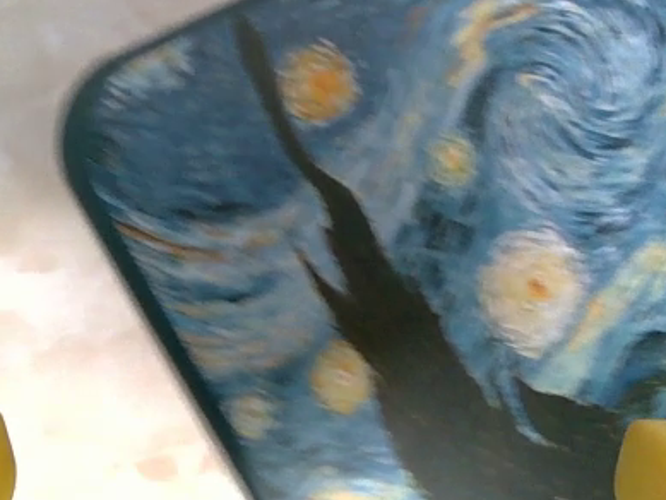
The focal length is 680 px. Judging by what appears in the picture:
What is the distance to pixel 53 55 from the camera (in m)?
0.158

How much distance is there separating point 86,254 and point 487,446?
0.103 m

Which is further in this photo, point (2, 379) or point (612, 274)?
point (2, 379)

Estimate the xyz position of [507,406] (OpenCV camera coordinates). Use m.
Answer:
(0.030, 0.027, 0.120)

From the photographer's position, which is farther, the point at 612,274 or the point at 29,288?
the point at 29,288

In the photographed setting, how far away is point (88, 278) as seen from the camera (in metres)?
0.165

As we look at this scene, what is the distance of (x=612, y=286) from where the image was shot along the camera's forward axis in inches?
5.36

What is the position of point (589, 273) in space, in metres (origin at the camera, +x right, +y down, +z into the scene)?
(0.050, 0.004, 0.134)

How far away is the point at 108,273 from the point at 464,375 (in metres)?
0.091

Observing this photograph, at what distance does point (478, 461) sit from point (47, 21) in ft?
0.449

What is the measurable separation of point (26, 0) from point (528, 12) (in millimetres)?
115

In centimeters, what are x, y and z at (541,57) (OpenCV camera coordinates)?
(4.0, -3.7, 12.7)

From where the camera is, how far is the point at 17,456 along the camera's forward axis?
161 millimetres

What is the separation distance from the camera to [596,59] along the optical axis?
0.428 ft

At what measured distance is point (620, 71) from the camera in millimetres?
133

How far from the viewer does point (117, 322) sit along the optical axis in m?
0.168

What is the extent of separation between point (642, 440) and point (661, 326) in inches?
2.19

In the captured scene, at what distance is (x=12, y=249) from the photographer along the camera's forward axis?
15.7 centimetres

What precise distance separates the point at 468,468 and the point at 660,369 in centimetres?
4.7

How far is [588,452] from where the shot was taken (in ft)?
0.429
